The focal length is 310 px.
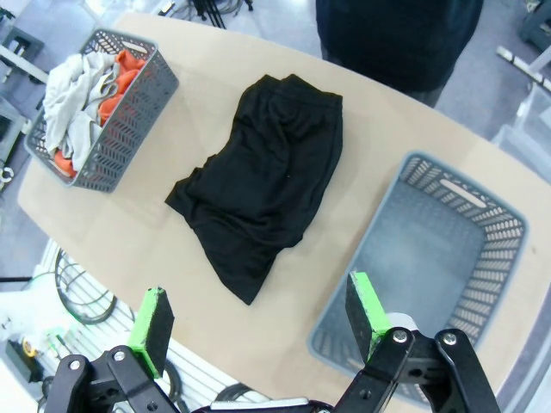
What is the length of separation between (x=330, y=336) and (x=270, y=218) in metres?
0.214

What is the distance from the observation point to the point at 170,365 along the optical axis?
0.654m

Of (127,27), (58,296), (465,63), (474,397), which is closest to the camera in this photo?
(474,397)

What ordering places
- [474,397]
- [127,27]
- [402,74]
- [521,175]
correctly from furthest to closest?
1. [127,27]
2. [402,74]
3. [521,175]
4. [474,397]

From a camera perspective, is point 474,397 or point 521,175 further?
point 521,175

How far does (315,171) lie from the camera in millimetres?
501

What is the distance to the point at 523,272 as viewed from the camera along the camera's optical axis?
0.443 metres

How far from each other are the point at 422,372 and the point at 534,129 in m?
1.777

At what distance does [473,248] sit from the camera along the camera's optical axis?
463mm

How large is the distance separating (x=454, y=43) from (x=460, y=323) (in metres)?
0.480

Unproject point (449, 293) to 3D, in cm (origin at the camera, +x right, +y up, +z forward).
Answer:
(29.2, -13.4, 46.2)

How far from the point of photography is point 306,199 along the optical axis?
1.637 feet

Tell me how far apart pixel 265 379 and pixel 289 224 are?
0.275m

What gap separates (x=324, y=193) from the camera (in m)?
0.500

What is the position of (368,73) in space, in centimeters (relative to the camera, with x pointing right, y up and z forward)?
(20.8, 31.7, 63.8)

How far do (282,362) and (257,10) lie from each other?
1.845 meters

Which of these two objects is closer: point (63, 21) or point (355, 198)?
point (355, 198)

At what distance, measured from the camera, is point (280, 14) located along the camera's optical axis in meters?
1.576

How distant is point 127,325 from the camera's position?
0.690 meters

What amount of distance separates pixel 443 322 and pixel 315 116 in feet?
1.337

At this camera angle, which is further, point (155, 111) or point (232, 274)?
point (155, 111)

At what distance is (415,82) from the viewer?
0.598m

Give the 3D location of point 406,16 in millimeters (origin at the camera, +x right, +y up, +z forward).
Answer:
(213, 324, 411)
